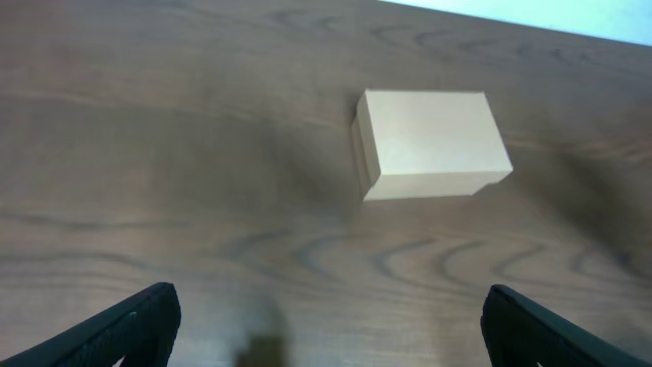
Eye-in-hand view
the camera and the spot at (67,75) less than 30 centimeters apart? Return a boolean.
False
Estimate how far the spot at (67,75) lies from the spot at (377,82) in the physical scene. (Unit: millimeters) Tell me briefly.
The spot at (377,82) and the spot at (67,75) are 520 millimeters apart.
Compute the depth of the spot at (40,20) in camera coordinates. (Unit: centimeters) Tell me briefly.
From the viewpoint of this photo, the spot at (40,20) is 56.0 centimeters away.
